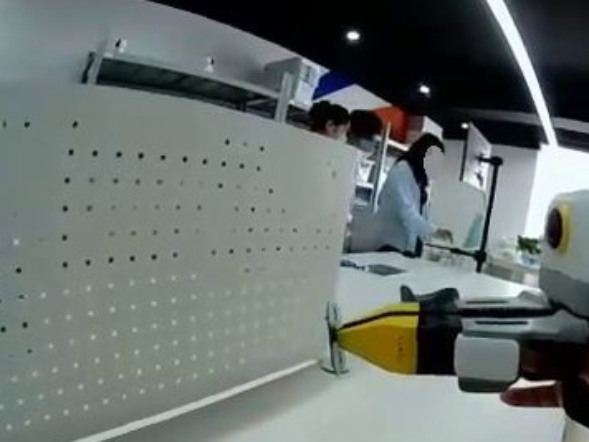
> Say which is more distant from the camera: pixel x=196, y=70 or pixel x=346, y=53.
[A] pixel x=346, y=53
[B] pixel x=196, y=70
[A]
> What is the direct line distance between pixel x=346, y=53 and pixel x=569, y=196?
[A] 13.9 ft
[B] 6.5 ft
[A]
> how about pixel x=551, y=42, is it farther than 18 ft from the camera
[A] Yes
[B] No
[B]
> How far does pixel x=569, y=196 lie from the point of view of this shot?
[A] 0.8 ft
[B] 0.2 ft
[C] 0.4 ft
[C]
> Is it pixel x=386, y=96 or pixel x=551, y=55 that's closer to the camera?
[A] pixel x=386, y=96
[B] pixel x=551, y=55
[B]
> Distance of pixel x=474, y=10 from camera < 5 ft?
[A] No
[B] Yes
[A]
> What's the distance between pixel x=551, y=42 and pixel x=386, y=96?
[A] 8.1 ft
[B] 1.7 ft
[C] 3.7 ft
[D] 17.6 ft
[A]
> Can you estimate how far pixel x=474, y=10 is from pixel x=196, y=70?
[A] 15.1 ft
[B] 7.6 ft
[B]
